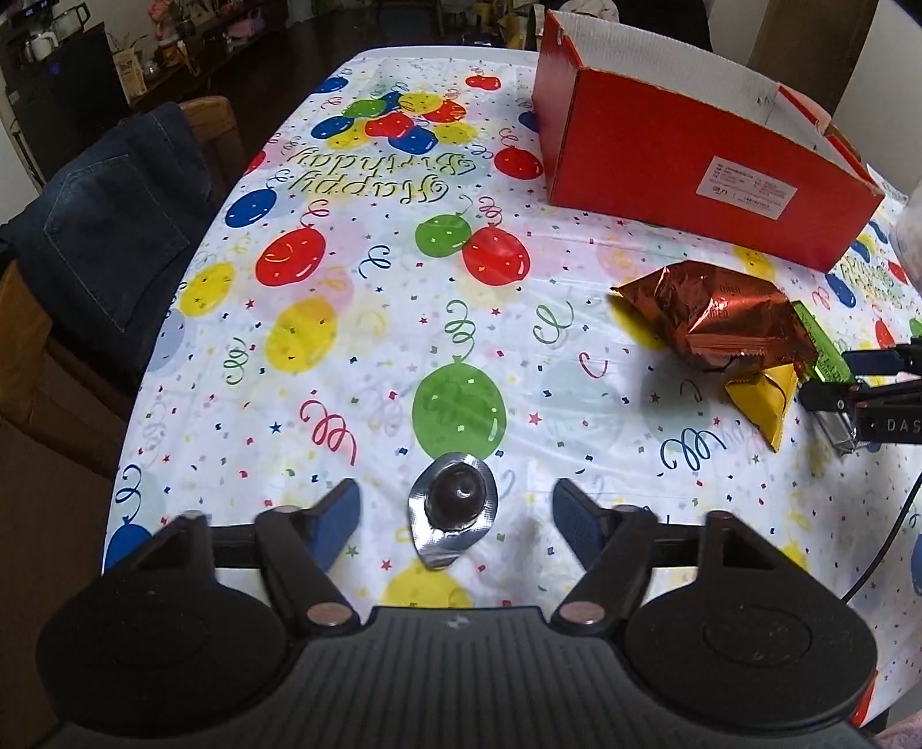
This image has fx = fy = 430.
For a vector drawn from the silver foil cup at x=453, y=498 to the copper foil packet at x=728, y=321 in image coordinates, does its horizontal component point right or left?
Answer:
right
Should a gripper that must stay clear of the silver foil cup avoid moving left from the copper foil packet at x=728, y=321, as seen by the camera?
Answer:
yes
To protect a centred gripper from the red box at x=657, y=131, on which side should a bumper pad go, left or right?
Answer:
right
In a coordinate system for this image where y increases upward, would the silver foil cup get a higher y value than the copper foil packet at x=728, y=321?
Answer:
no
